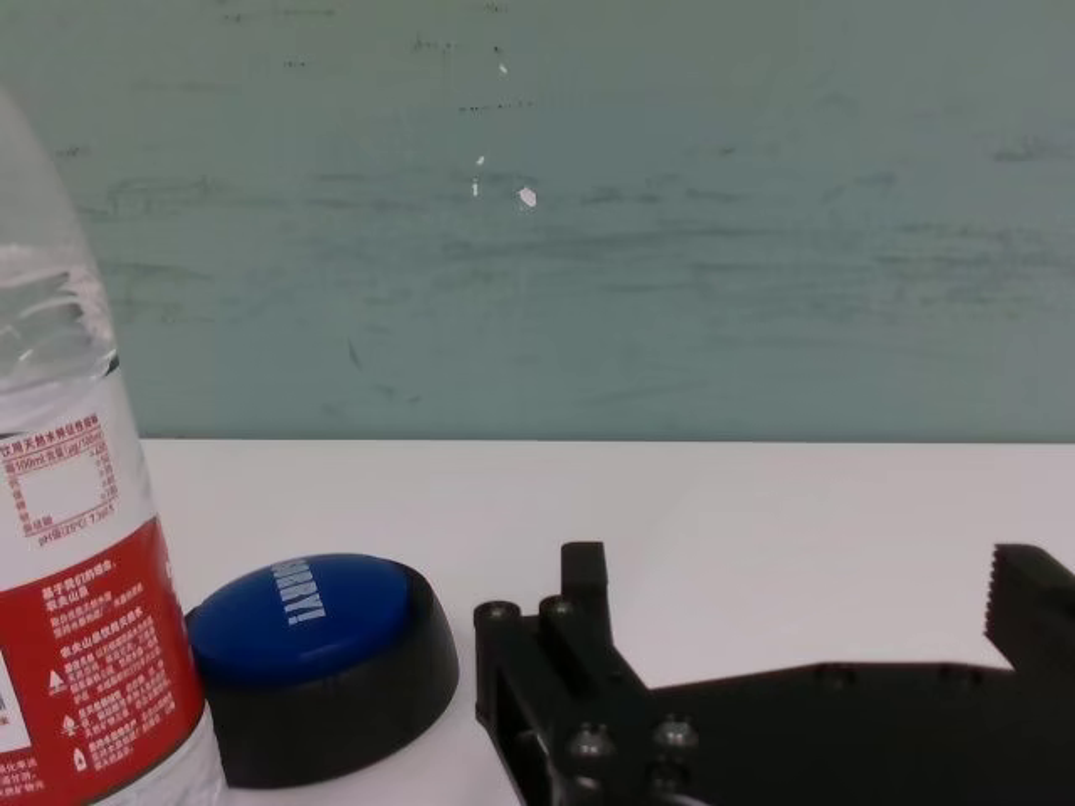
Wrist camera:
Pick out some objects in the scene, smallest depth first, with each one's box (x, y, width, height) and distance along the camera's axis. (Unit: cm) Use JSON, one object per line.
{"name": "clear plastic water bottle", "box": [0, 92, 223, 714], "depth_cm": 22.1}
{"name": "blue push button", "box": [190, 554, 220, 133], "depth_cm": 28.7}

